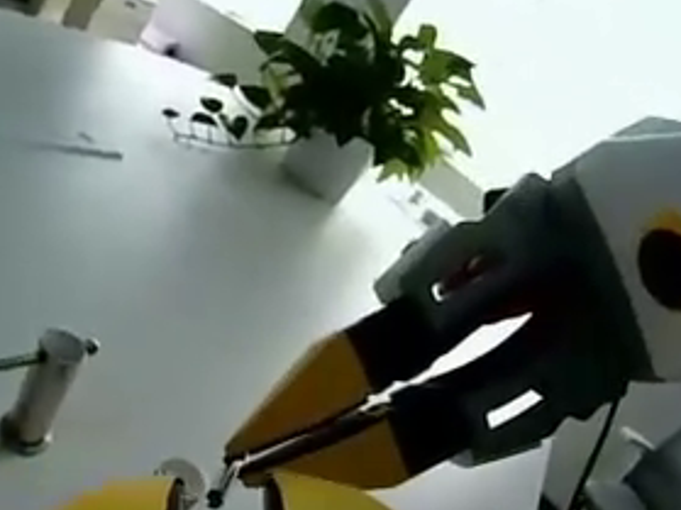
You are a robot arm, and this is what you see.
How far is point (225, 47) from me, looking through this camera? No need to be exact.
131 inches
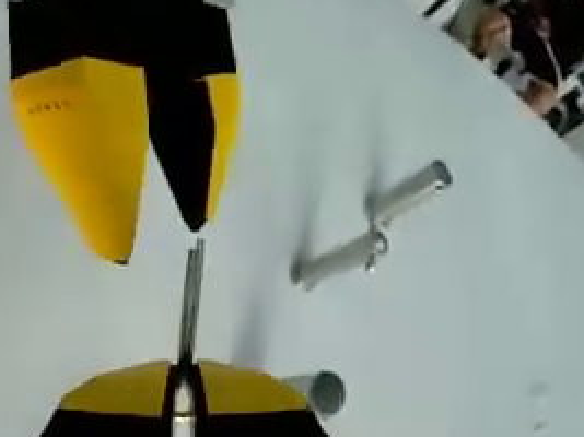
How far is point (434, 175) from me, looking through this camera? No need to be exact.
11 inches
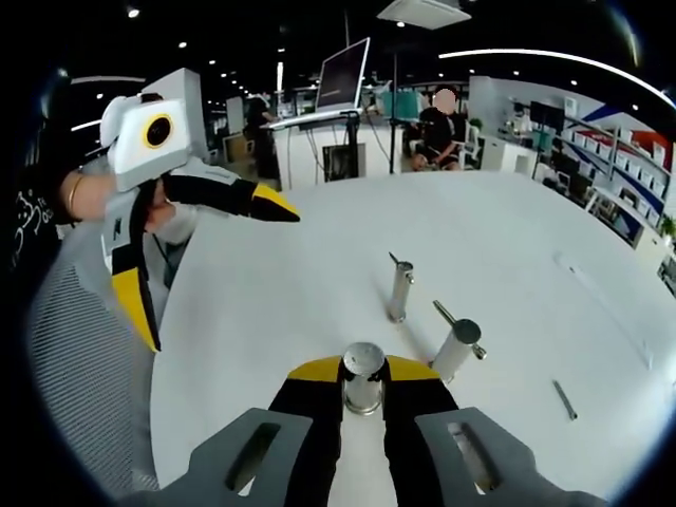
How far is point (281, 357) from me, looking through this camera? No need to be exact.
7 inches
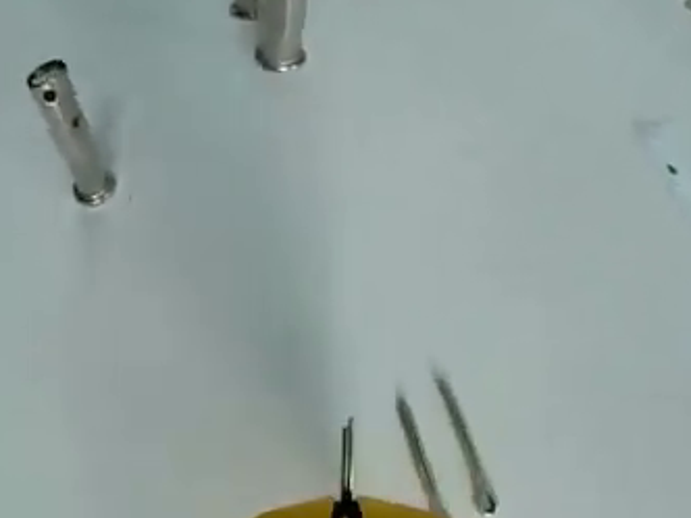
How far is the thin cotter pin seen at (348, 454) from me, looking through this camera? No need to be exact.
5 inches
